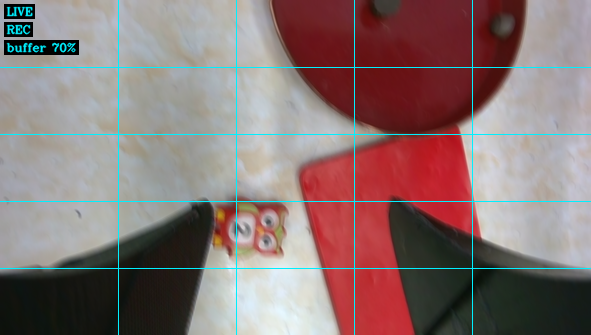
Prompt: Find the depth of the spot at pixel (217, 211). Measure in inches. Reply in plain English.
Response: 11.2 in or so.

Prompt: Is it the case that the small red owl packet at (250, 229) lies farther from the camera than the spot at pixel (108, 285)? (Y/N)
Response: Y

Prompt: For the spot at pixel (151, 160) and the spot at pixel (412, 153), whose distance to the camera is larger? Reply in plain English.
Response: The spot at pixel (412, 153), by depth.

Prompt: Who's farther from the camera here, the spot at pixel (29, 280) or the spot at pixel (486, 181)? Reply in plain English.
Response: That would be the spot at pixel (486, 181).

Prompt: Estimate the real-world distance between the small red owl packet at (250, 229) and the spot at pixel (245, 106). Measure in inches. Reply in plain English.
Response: Roughly 4.7 in.

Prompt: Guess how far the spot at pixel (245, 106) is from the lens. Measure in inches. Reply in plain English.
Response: Depth: 11.8 in.

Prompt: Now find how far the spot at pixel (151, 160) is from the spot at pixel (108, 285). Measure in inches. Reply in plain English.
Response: Around 9.3 in, point to point.

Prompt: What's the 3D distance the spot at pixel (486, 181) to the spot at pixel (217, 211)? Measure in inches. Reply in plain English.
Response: Looks like 13.0 in.

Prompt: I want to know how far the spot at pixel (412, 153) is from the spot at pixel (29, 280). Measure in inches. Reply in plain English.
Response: Somewhere around 13.4 in.

